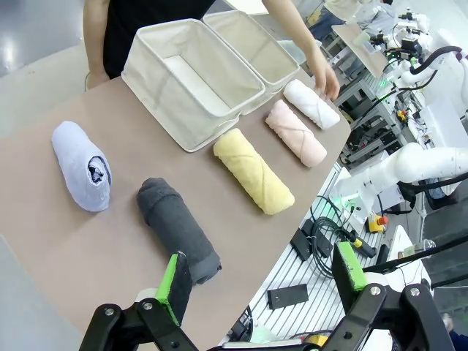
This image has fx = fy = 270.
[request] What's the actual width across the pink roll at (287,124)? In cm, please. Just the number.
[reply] 7.9
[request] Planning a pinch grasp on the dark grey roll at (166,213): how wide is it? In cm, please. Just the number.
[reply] 7.0
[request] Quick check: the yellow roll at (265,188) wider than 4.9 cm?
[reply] yep
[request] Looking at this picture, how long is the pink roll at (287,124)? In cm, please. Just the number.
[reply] 21.2
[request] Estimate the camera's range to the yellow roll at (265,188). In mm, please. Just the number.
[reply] 589
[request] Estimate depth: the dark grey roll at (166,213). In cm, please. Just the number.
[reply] 44.3
